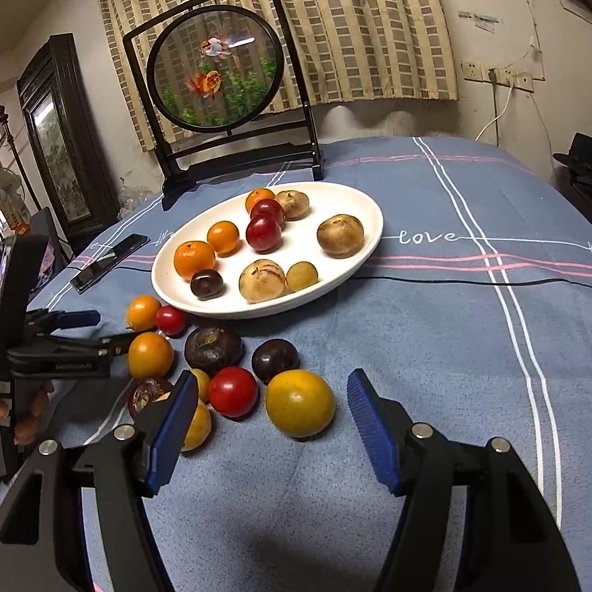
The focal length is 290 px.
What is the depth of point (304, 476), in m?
0.136
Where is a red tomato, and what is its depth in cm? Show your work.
Pixel: (233, 390)
Opposite edges: (215, 374), (253, 412)
Size in pixels = √((253 − 215)² + (412 − 374)²) = 54 px
True size ≈ 3.3 cm
Depth = focal length × true size / size in pixels = 290 × 3.3 / 54 = 17.7 cm
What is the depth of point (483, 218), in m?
0.258
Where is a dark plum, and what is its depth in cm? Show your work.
Pixel: (274, 359)
Opposite edges: (252, 370), (295, 347)
Size in pixels = √((295 − 252)² + (370 − 347)²) = 49 px
True size ≈ 3.3 cm
Depth = focal length × true size / size in pixels = 290 × 3.3 / 49 = 19.5 cm
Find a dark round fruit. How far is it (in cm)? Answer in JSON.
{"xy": [214, 348], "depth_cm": 20.0}
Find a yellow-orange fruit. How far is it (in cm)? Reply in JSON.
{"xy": [300, 402], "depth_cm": 14.2}
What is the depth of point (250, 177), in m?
0.562
